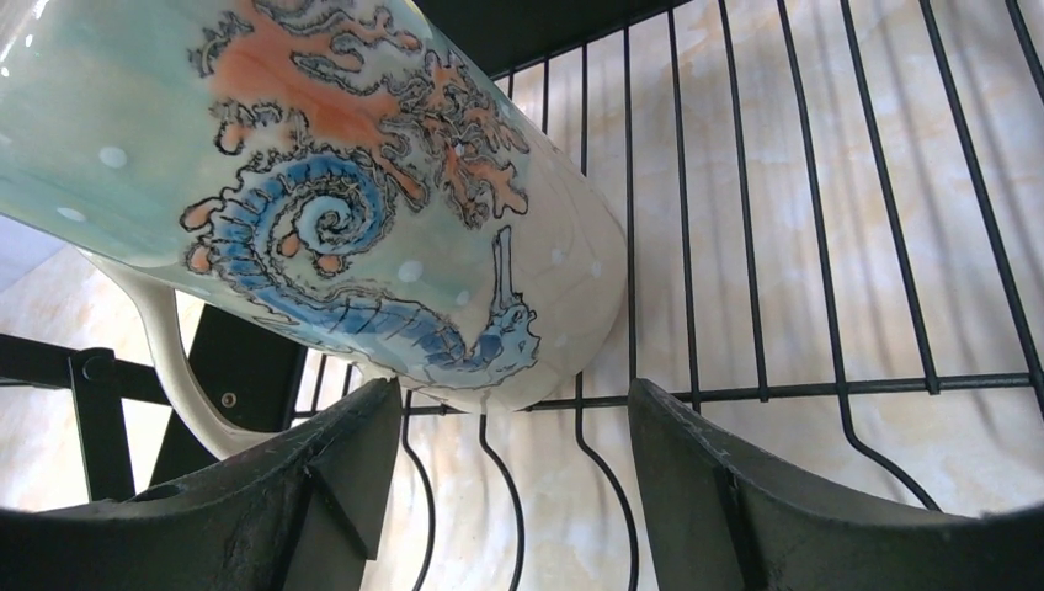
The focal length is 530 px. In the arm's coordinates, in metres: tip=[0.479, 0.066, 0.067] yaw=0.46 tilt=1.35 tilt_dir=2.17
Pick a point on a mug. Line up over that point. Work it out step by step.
Mug: at (281, 159)
Going straight down, the gripper lands at: (534, 384)
Error right in the picture ≈ 0.001 m
Error up in the picture ≈ 0.020 m
Picture right, in the arm's axes = (cos(yaw), sin(yaw)) = (cos(0.46), sin(0.46)) = (0.896, 0.444)
Picture up, in the arm's axes = (-sin(yaw), cos(yaw)) = (-0.444, 0.896)
Move = error right * picture right + error up * picture up = 0.001 * (0.896, 0.444) + 0.020 * (-0.444, 0.896) = (-0.008, 0.018) m
Target = tip + move = (0.479, 0.066) + (-0.008, 0.018) = (0.471, 0.084) m
Distance to move = sqrt((-0.008)^2 + 0.018^2) = 0.01970 m
Lined up before moving (within 0.02 m)? 0.01970 < 0.02, so yes
